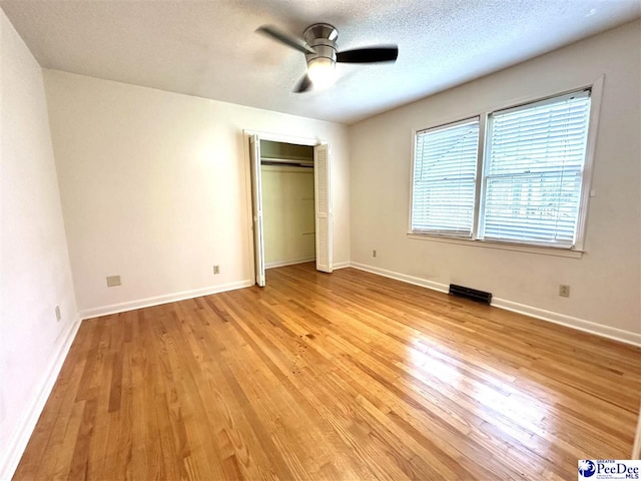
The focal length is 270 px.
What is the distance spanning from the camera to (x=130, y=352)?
221cm

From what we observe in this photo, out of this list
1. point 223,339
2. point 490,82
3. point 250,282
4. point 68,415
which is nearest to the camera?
point 68,415

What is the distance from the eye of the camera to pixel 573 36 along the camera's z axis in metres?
2.22

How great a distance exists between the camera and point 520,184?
2.76 meters

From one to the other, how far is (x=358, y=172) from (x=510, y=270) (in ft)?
8.77

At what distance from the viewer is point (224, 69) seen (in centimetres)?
264

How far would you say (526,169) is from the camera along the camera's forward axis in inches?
106

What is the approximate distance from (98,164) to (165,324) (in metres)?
1.80

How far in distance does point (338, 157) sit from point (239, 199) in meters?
1.90

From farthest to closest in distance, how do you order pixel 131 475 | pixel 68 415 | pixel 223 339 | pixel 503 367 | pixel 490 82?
1. pixel 490 82
2. pixel 223 339
3. pixel 503 367
4. pixel 68 415
5. pixel 131 475

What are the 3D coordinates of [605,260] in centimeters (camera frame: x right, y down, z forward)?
(241, 17, 230)

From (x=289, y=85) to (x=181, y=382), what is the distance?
298 cm

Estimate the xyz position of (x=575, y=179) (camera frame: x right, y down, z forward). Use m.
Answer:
(2.27, -0.54, 2.42)

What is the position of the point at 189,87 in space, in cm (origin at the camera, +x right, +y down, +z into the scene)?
(-146, -171, 305)

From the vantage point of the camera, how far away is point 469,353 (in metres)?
2.13

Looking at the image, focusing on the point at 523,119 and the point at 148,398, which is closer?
the point at 148,398

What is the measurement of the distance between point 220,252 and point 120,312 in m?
1.27

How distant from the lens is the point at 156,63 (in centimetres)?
251

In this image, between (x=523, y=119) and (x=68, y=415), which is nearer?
(x=68, y=415)

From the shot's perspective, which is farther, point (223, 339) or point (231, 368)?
point (223, 339)

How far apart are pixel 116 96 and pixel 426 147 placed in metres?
3.65

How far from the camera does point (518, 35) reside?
2.17 metres

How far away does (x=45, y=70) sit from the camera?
100 inches
